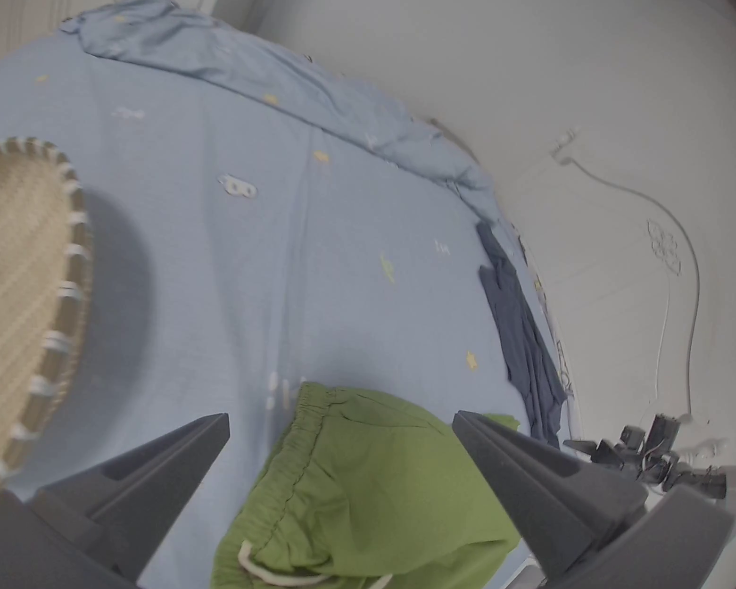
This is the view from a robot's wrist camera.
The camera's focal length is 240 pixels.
distance from camera to the spot at pixel (466, 283): 513mm
the spot at pixel (130, 223) to the spot at pixel (143, 371) dist: 145mm
lens-to-spot at pixel (194, 342) distance: 169mm
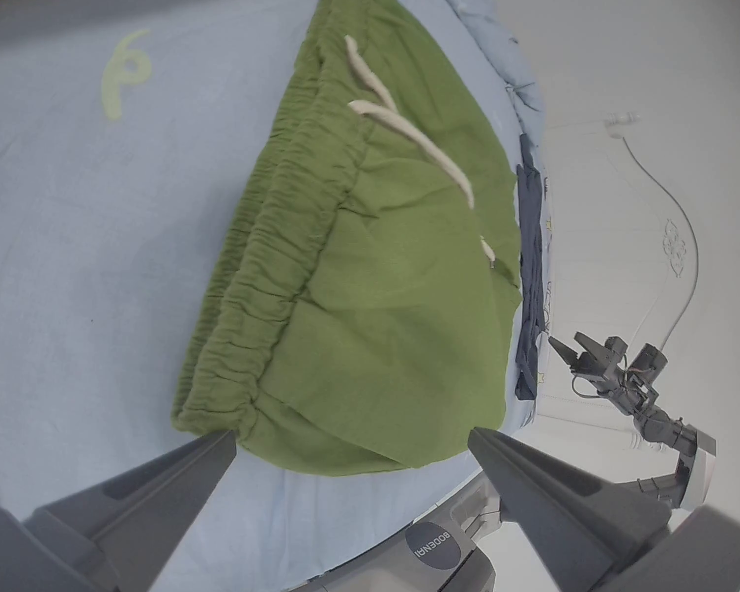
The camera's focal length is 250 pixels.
distance from camera to the spot at pixel (402, 411): 143mm
the spot at pixel (309, 155) to the spot at pixel (247, 312) dist: 71mm
lens-to-spot at pixel (309, 155) distance: 101mm
